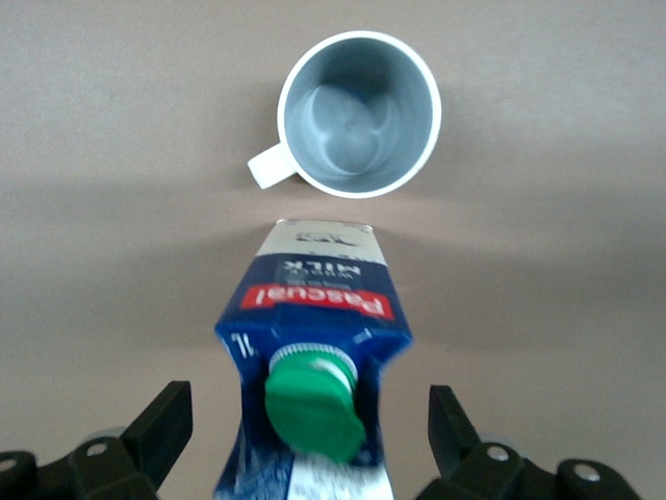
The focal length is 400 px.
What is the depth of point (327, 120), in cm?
29.0
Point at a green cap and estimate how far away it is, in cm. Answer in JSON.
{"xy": [313, 404], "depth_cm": 14.4}
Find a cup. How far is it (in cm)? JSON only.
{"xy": [359, 114], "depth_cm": 28.9}
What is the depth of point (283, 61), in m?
0.282
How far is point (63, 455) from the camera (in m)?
0.371
